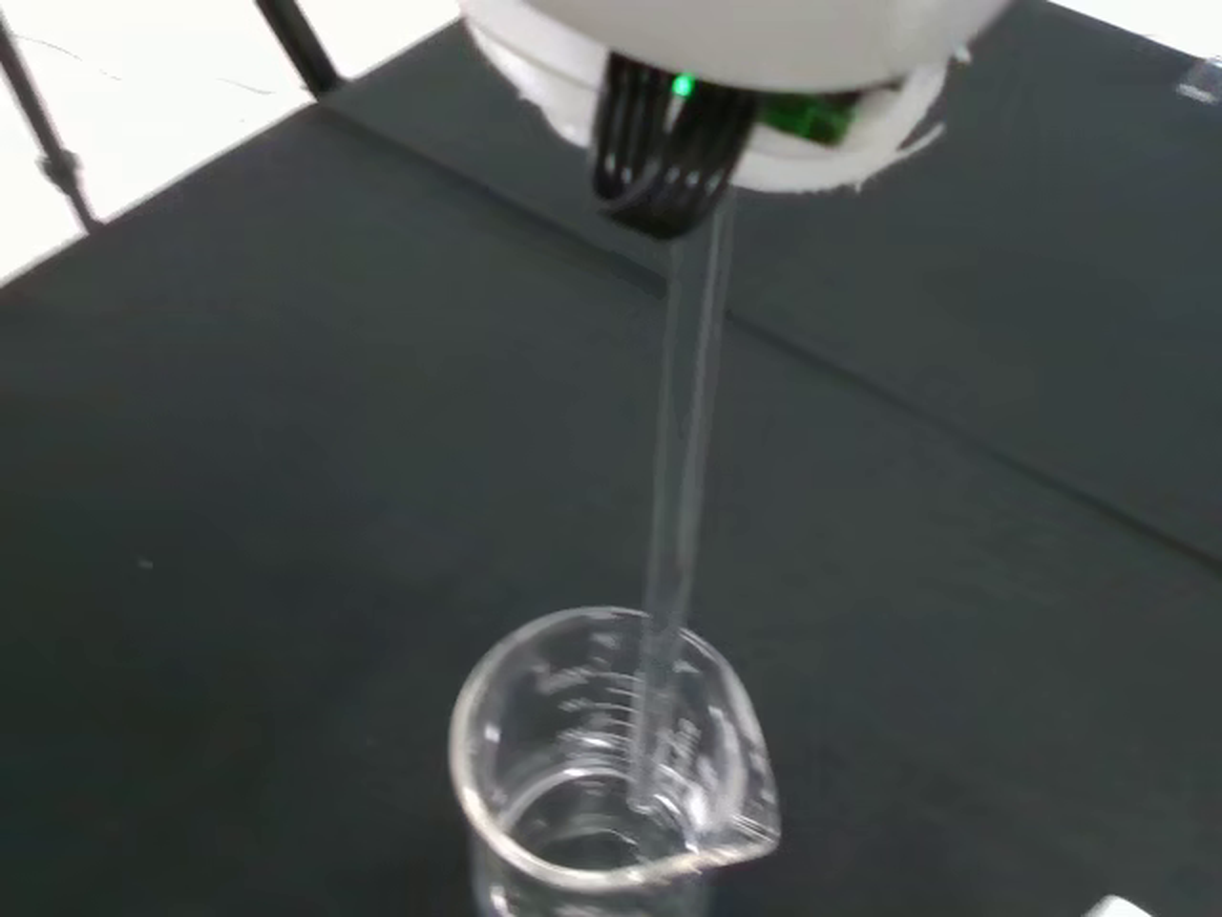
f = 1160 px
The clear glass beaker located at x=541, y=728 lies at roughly 305mm from the camera.
